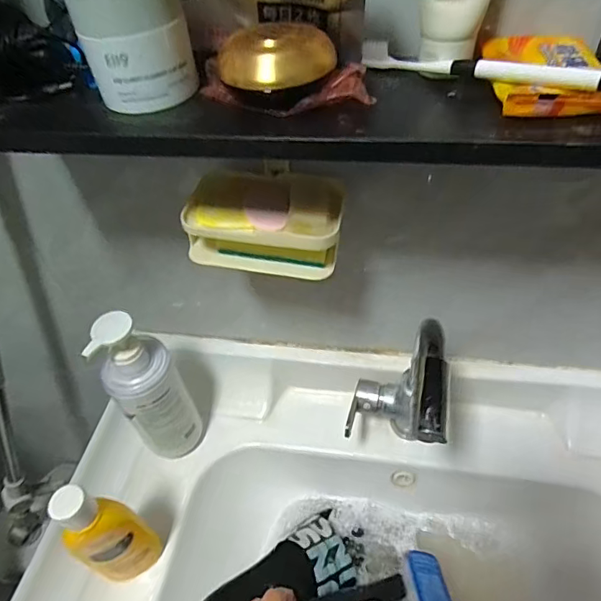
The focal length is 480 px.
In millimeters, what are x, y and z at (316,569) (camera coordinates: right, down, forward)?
(19, 316, 562)

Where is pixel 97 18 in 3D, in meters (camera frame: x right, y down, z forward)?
(-0.124, -0.173, 0.292)

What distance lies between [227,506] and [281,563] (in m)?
0.109

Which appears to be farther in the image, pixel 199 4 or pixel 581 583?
pixel 581 583

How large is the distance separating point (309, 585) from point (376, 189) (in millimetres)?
450

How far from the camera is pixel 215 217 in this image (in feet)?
1.346

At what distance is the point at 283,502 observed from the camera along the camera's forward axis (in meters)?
0.679

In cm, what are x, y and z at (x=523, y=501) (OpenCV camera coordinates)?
(29.6, 26.6, 63.3)

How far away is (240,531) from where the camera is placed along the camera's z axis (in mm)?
650

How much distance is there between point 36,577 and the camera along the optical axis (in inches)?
20.80

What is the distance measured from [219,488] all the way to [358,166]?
1.497ft

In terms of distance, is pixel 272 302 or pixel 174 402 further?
pixel 272 302

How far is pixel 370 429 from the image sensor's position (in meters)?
0.642

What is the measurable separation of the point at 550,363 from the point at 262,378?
0.387m

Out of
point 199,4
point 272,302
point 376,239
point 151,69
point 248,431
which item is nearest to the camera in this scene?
point 151,69

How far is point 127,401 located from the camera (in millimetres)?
525

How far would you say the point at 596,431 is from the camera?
59.0 centimetres

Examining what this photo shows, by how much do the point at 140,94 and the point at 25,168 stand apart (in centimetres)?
25.3

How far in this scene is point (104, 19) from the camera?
29.1 centimetres

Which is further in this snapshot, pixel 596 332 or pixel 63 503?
pixel 596 332

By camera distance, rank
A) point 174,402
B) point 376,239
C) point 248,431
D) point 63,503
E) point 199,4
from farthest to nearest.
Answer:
1. point 248,431
2. point 174,402
3. point 376,239
4. point 63,503
5. point 199,4

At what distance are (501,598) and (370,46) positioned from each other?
63.6 cm

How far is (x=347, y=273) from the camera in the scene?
1.769ft
